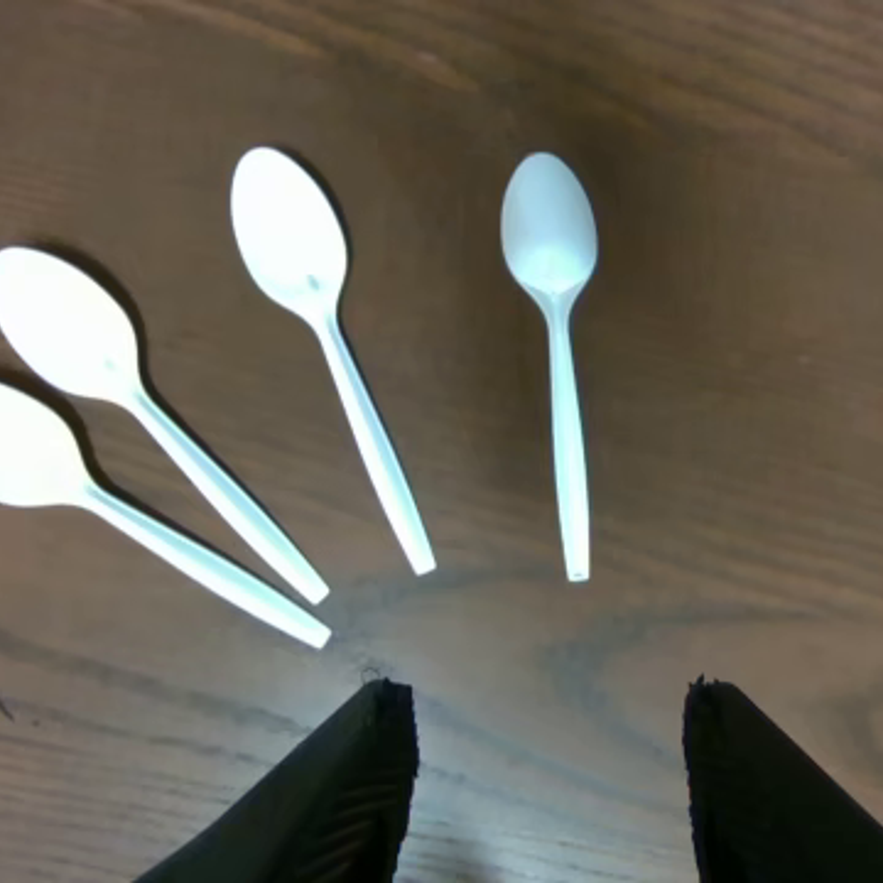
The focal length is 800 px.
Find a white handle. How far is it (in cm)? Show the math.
Pixel: (199, 562)
Edge pixels: (87, 496), (325, 639)
Apparent size = sqrt((325 - 87)^2 + (639 - 496)^2) = 278 px
Actual size: about 10.1 cm
Distance from the camera = focal length * actual size / apparent size = 800 * 10.1 / 278 = 29.1 cm
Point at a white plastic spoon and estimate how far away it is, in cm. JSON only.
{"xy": [62, 320], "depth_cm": 29.1}
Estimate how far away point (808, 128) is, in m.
0.330
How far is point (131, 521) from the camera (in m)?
0.290
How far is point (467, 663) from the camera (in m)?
0.299
